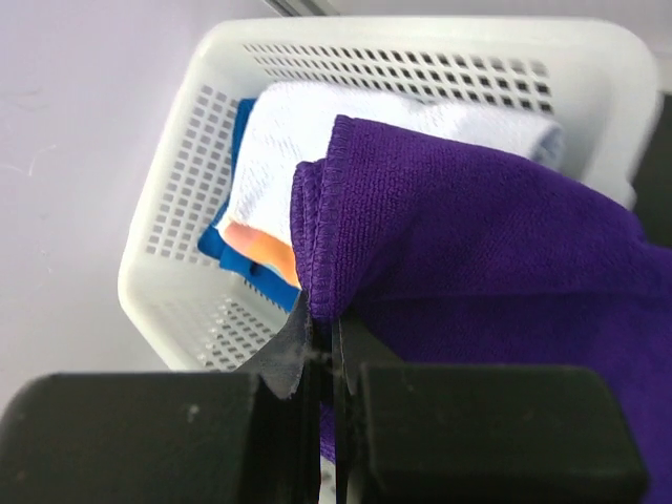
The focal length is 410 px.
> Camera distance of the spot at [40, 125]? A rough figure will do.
31 cm
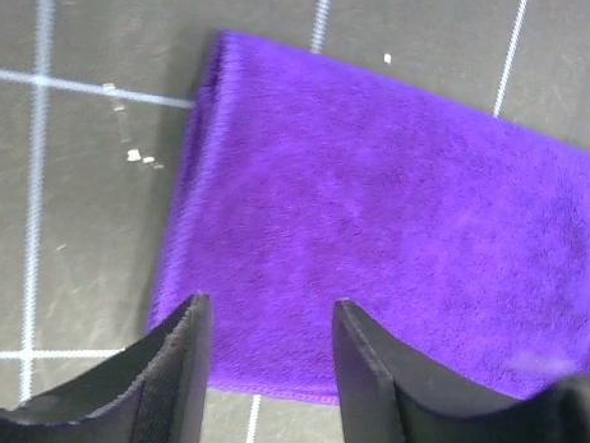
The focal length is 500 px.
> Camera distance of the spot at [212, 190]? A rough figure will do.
21 cm
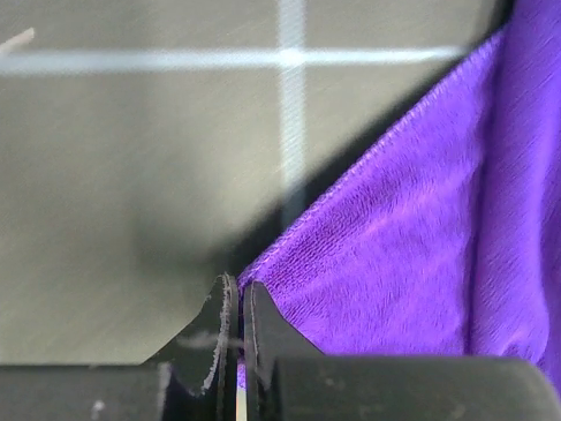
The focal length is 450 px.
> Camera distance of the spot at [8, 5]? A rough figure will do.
11 cm
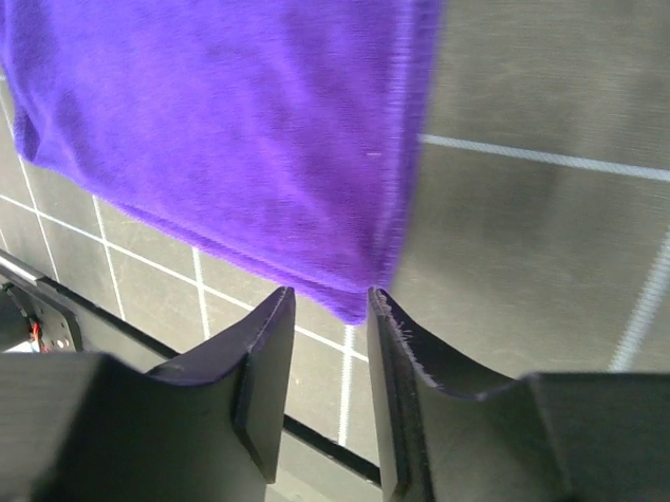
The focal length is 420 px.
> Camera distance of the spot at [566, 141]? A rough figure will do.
12 cm
